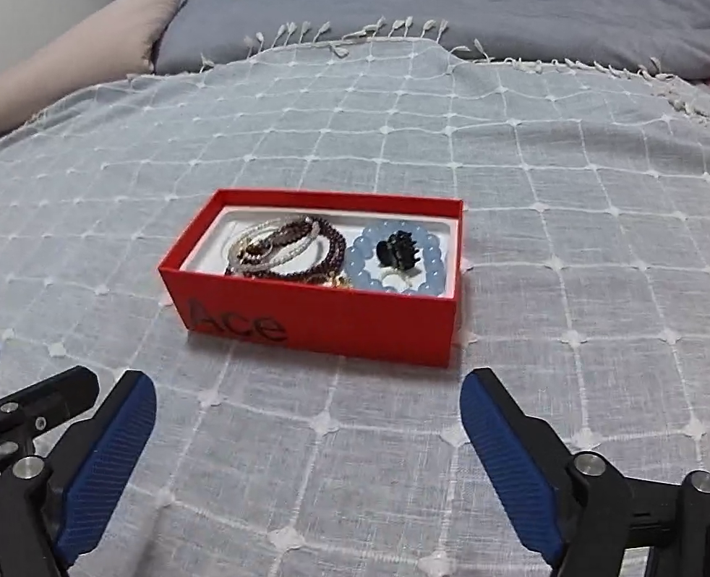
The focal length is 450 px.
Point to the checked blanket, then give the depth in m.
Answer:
(595, 252), 0.306 m

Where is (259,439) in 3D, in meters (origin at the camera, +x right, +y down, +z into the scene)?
(-0.051, 0.084, 0.233)

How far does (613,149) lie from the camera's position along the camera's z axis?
392 millimetres

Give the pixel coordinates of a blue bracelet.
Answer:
[427, 278]

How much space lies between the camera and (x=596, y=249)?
1.015ft

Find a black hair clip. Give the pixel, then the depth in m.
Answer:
(395,249), 0.263 m

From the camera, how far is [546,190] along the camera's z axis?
36.8 cm

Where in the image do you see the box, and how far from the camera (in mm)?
(327,314), 245 mm

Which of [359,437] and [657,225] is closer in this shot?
[359,437]

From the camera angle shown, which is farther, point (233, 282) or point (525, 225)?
point (525, 225)

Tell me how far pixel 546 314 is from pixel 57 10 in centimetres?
224.7

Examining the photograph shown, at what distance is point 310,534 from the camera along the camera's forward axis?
0.192 metres

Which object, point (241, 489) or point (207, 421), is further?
point (207, 421)

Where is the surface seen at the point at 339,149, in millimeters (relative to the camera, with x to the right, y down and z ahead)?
(-15, -146, 456)

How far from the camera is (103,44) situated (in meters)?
0.746

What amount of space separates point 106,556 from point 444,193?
0.368 meters

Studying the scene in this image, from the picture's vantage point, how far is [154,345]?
0.288 meters

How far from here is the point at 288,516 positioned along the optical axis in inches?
7.87

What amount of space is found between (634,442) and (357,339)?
0.564 feet

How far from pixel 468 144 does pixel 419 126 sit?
67 mm

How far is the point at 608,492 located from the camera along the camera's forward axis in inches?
2.72
